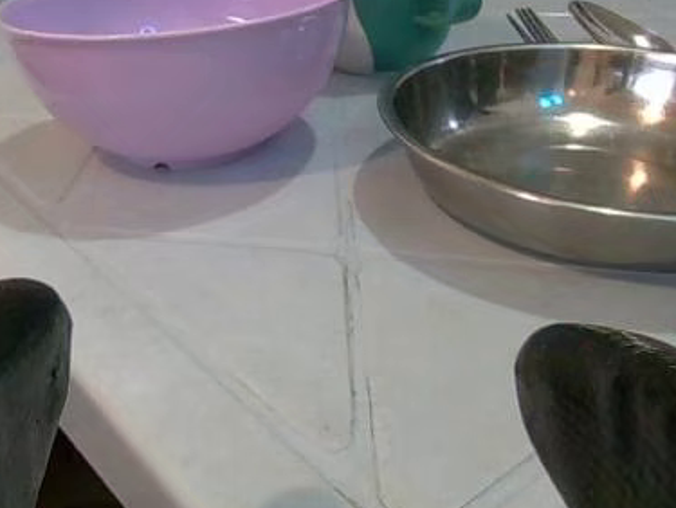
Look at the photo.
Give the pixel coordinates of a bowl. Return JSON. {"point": [175, 45]}
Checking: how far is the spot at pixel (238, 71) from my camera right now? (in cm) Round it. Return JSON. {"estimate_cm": 26}
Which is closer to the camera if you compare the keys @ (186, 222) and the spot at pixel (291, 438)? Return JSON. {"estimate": null}
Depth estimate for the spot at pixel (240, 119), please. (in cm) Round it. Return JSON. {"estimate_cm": 28}
